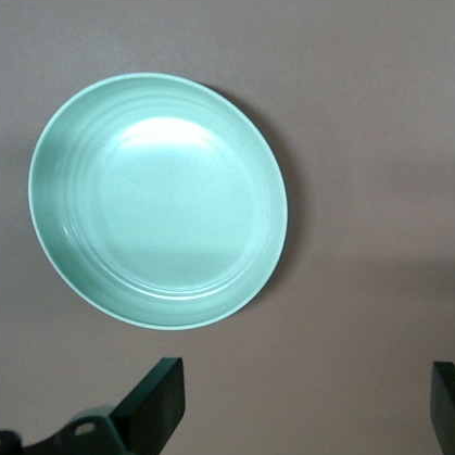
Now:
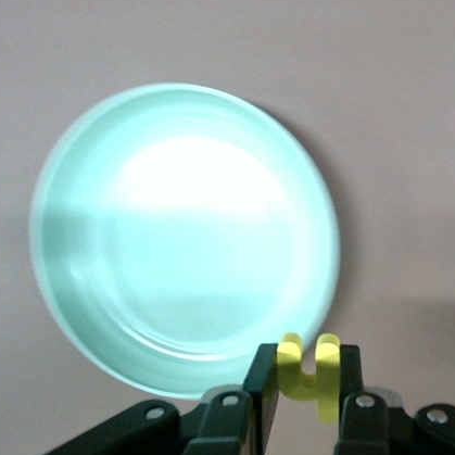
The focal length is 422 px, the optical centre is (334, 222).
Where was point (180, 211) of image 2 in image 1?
[156, 178]
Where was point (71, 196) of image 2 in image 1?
[56, 163]
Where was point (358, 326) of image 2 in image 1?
[305, 273]
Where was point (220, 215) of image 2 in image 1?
[191, 183]
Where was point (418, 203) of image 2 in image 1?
[354, 178]
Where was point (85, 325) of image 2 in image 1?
[75, 273]
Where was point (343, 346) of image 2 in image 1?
on the gripper
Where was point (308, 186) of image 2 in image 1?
[265, 163]
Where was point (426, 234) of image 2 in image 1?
[359, 202]
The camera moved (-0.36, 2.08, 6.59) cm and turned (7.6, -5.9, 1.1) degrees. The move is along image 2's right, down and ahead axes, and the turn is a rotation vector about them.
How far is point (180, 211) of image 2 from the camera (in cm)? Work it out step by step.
Same point in image 1: (156, 178)
Lens distortion: small
Corrected for the turn = (156, 178) rotated by (-7.6, 5.9, -1.1) degrees = (206, 238)
Shift in y = 238 − 211 = 27 px
Pixels from centre = 238 − 222 = 16 px
Depth = (focal length × move down − pixels from centre × move ahead) ÷ shift = (422 × 2.08 − 16 × 6.59) ÷ 27 = (877.76 − 105.44) ÷ 27 = 772.32 ÷ 27 = 28.6 cm
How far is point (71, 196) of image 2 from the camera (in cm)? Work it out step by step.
Same point in image 1: (56, 163)
Lens distortion: small
Corrected for the turn = (56, 163) rotated by (-7.6, 5.9, -1.1) degrees = (116, 226)
Shift in x = 116 − 71 = 45 px
Pixels from centre = 116 − 334 = -218 px
Depth = (focal length × move right − pixels from centre × move ahead) ÷ shift = (422 × (-0.36) − (-218) × 6.59) ÷ 45 = (-151.92 − (-1436.62)) ÷ 45 = 1284.7 ÷ 45 = 28.5 cm
